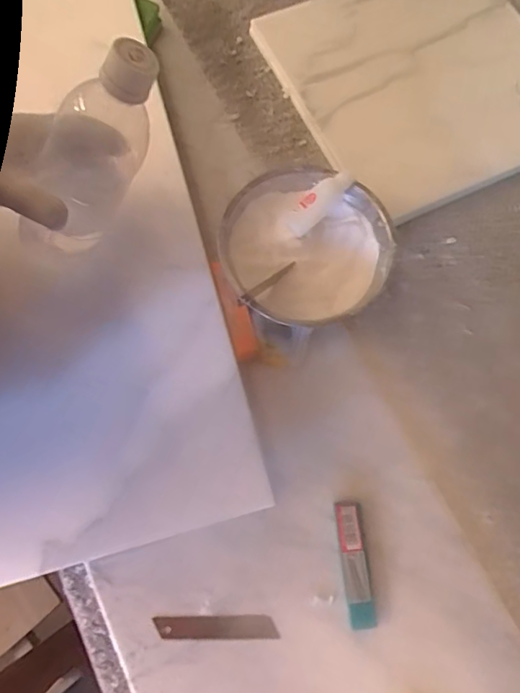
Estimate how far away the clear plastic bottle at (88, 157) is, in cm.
39.4
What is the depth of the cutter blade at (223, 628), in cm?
43.2
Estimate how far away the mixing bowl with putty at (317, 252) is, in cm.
51.3
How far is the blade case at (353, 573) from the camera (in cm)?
44.5
